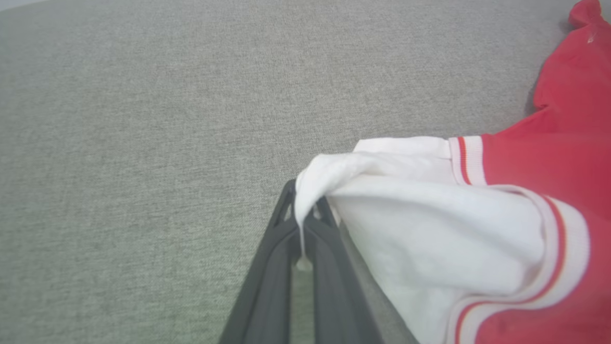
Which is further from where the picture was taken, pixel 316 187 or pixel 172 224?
pixel 172 224

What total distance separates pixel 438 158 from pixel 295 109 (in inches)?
3.73

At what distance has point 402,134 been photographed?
0.530 ft

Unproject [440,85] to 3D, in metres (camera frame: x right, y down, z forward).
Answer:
(0.102, -0.066, 0.185)

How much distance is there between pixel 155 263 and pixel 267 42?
18.2 cm

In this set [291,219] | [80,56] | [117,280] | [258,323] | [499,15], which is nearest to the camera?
[258,323]

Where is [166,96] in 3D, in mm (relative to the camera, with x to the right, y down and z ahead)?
(-96, -52, 178)

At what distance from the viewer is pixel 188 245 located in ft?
0.421

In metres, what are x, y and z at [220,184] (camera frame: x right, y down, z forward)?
(-0.047, 0.007, 0.144)

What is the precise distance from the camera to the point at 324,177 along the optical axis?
0.311 ft

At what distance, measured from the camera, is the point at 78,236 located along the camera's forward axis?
129mm

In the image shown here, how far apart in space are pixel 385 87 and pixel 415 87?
23 millimetres

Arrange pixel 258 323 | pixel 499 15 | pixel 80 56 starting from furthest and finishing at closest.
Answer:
pixel 499 15 > pixel 80 56 > pixel 258 323

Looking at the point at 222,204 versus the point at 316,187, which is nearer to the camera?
the point at 316,187

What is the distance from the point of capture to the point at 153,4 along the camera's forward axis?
258mm

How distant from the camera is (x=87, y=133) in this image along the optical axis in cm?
16.2

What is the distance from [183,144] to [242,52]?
0.096m

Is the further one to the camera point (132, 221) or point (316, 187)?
point (132, 221)

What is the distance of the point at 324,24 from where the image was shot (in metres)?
0.229

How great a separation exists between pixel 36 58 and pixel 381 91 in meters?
0.288

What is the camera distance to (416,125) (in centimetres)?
16.6

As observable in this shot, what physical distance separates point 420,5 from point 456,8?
0.041 m

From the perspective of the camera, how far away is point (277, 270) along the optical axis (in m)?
0.066
